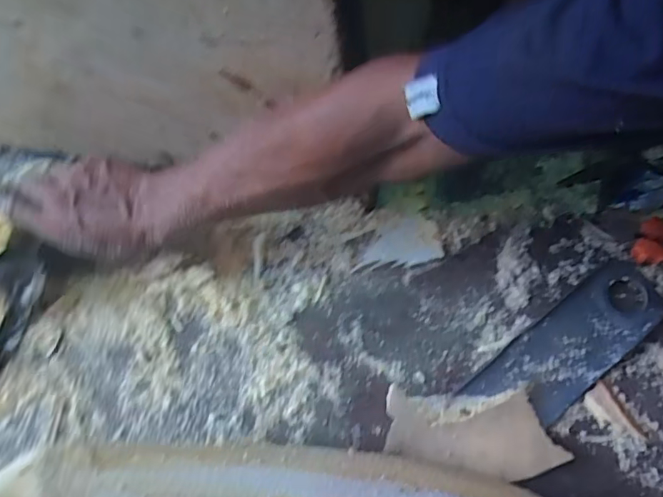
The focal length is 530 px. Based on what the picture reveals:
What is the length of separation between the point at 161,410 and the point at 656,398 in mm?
449

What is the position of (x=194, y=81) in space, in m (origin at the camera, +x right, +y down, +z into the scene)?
(-0.099, -0.121, 0.397)

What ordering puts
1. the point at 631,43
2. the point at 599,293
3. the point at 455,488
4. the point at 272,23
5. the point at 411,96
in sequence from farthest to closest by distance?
1. the point at 599,293
2. the point at 455,488
3. the point at 272,23
4. the point at 411,96
5. the point at 631,43

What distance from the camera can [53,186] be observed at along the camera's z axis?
0.47 metres

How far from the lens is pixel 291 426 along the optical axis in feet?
1.58

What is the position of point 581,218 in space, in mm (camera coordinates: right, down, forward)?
(255, -30, 525)

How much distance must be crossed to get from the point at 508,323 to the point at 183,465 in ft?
1.02

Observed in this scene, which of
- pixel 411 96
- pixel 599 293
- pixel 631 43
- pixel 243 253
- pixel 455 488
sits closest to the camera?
pixel 631 43

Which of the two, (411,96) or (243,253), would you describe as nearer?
(411,96)

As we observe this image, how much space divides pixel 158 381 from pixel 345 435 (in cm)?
18.1

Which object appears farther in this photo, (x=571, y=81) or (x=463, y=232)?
(x=463, y=232)

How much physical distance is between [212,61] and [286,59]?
0.175 ft

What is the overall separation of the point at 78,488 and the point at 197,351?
0.20m

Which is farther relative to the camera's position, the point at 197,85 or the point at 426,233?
the point at 426,233

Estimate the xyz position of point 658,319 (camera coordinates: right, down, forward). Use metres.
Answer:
(0.306, 0.067, 0.476)

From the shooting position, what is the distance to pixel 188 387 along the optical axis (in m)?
0.51

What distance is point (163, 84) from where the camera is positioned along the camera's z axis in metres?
0.41

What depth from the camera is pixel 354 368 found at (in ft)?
1.64

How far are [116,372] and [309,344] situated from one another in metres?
0.18

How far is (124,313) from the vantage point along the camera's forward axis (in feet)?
1.76

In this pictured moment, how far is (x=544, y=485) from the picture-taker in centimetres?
44.3

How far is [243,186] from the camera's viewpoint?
38.2 cm

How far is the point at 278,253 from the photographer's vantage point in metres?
0.55
